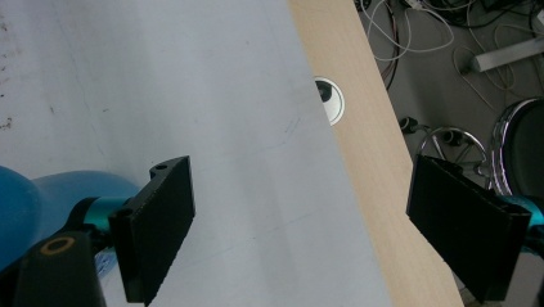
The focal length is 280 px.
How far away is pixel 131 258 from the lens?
0.067 meters

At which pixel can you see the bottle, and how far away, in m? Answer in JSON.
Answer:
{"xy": [39, 207], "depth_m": 0.093}

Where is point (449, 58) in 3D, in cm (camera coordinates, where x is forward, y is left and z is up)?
(124.4, -79.3, 42.6)

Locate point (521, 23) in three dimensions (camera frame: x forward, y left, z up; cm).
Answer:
(137.3, -122.4, 63.8)

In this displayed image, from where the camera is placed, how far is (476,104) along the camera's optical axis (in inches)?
49.19

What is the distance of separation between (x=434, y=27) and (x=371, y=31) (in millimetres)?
326

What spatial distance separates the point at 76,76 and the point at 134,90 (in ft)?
0.154

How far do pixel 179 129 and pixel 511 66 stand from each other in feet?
5.487

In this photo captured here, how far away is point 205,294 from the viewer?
9.31 inches

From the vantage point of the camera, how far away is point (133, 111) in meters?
0.241

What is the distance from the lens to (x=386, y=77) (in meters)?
1.156

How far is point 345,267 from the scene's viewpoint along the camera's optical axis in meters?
0.267

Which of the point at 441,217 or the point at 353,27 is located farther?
the point at 353,27

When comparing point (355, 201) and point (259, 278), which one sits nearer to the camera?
point (259, 278)

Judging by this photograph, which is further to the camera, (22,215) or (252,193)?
(252,193)

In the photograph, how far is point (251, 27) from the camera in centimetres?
27.5

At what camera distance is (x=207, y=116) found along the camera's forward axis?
0.835 ft

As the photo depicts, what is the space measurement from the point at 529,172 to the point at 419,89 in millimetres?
632
